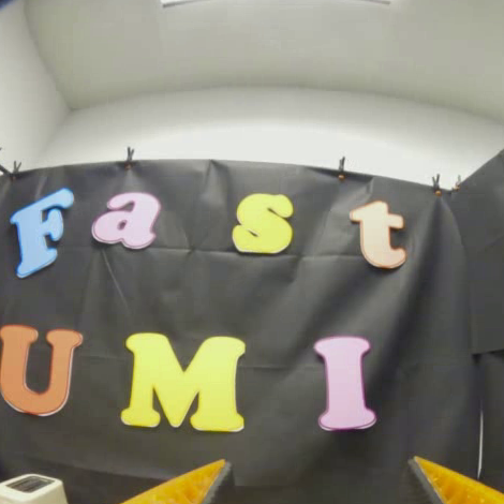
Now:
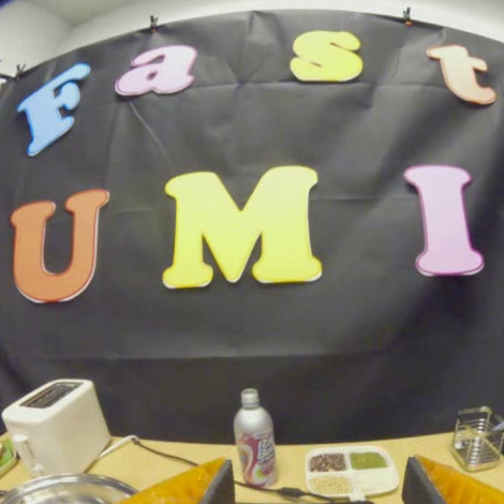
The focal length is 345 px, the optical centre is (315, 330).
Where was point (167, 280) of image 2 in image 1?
[124, 418]
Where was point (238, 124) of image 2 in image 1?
[186, 292]
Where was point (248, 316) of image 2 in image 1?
[186, 453]
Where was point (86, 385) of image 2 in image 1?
[57, 483]
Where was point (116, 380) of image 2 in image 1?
[80, 483]
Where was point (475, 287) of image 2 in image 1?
[372, 434]
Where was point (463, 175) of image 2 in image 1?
[364, 344]
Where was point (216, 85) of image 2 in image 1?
[172, 247]
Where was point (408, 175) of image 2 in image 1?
[317, 347]
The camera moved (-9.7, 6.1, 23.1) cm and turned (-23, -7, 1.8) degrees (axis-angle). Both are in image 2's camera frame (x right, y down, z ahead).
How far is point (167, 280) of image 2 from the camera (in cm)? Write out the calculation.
Match in image 1: (124, 418)
Lens distortion: too large to triangulate
Depth ≈ 74.5 cm
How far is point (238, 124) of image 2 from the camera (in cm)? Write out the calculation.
Match in image 1: (186, 292)
Lens distortion: too large to triangulate
Depth ≈ 69.7 cm
